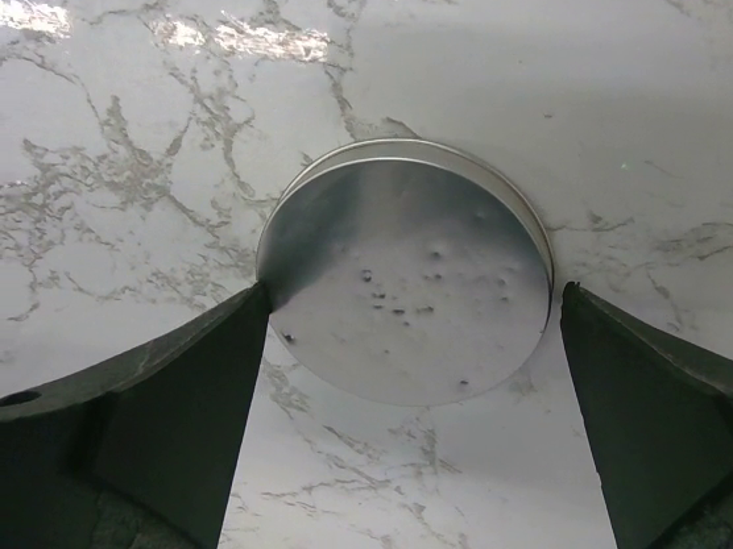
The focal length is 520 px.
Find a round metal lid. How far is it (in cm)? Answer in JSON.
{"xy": [405, 265], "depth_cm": 14.2}
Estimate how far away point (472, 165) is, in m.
0.136
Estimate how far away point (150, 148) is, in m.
0.147
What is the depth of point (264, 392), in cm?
18.7
